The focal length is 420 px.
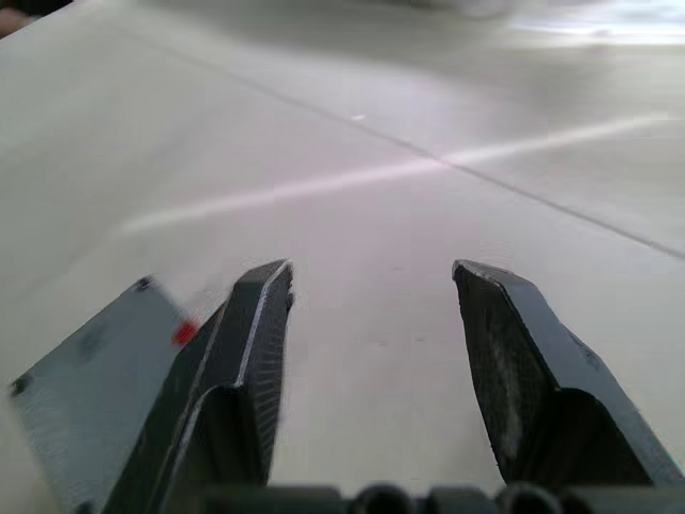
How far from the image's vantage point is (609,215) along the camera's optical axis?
21.7cm

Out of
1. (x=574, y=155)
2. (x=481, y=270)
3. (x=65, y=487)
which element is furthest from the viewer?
(x=574, y=155)

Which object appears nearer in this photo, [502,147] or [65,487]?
[65,487]

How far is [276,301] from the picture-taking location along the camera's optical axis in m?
0.082

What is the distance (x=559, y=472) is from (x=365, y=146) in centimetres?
26.6

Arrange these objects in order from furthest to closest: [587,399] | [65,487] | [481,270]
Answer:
1. [65,487]
2. [481,270]
3. [587,399]

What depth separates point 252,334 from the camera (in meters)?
0.066

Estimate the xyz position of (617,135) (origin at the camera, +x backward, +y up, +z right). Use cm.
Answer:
(-25.0, 7.2, 16.7)

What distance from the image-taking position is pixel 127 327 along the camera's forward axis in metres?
0.177

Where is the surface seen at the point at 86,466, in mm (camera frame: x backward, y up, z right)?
(-138, -71, -86)

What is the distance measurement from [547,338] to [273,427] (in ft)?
0.153

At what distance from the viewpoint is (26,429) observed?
0.146 m

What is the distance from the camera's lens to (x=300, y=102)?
35.6cm

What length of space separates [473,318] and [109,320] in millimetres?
159

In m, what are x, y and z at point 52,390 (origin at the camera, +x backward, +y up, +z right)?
(-0.156, -0.051, -0.109)

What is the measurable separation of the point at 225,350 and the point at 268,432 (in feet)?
0.051

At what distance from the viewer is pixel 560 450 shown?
0.203ft

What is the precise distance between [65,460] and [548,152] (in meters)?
0.283

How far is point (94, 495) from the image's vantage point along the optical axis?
132 mm

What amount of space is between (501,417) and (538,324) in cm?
1.8

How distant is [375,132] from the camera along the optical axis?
31.0 cm

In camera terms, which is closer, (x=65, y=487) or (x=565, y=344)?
(x=565, y=344)
